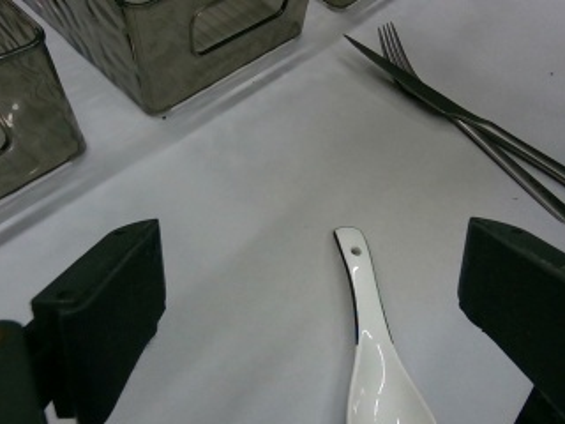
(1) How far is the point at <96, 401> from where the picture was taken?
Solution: I'd say 2.6 inches.
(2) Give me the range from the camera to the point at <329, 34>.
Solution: Roughly 12.4 inches from the viewpoint.
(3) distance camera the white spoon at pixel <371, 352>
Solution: Approximately 7.2 inches.
